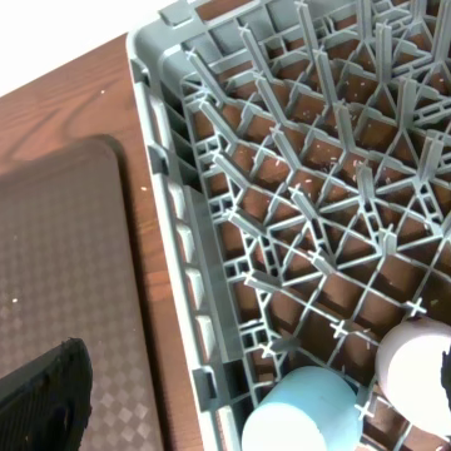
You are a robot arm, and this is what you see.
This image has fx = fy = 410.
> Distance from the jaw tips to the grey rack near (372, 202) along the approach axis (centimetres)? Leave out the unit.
26.9
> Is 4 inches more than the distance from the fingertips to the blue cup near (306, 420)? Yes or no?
no
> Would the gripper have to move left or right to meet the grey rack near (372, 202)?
right
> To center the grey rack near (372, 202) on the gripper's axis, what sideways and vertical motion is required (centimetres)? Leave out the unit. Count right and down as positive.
10.0, 6.3
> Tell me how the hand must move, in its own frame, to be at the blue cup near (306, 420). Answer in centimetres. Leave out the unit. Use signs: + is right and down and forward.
3.0, 15.4, 11.4
